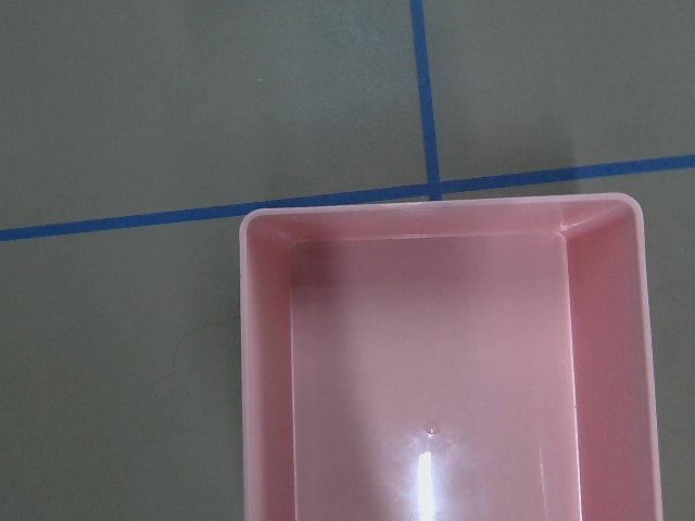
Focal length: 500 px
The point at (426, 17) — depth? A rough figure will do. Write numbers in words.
Four hundred twenty-three millimetres.

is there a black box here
No.

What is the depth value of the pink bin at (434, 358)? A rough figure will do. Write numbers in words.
Four hundred two millimetres.

